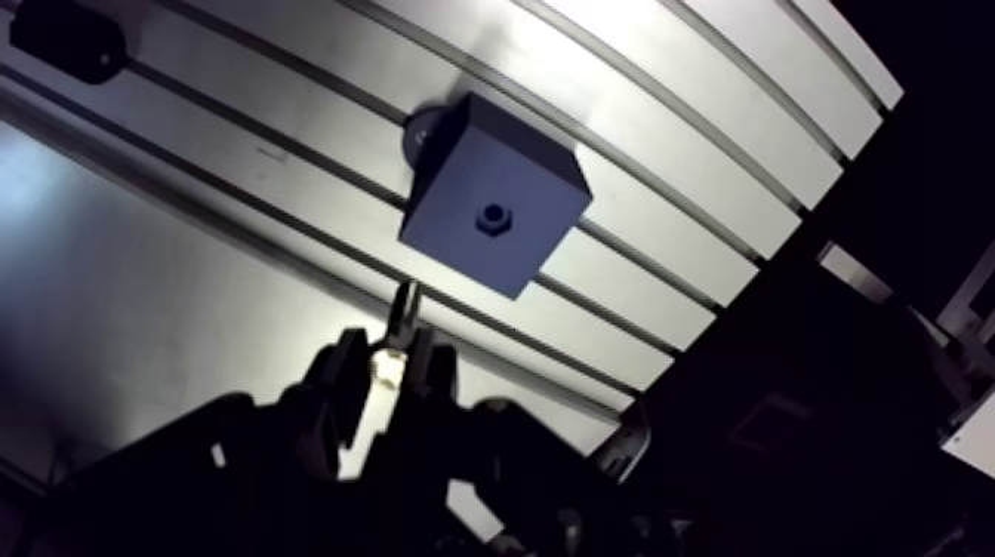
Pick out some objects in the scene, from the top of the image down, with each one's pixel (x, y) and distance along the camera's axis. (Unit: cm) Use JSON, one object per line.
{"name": "black plastic part", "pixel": [86, 45], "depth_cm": 27.3}
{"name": "black plastic part", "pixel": [419, 126], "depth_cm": 32.2}
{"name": "blue-gray box", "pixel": [493, 196], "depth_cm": 28.3}
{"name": "black hex nut", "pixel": [493, 219], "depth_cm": 29.9}

